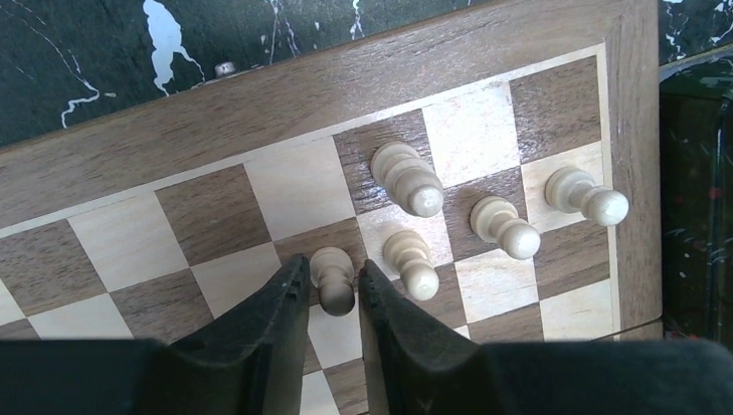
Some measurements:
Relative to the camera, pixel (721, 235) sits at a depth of 15.6 centimeters.
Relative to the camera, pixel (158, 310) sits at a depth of 15.2 centimeters.
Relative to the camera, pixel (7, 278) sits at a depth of 13.9 centimeters.
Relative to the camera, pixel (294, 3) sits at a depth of 14.9 centimeters.
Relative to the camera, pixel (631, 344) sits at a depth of 3.5 centimeters.
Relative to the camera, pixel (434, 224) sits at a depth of 15.9 centimeters.
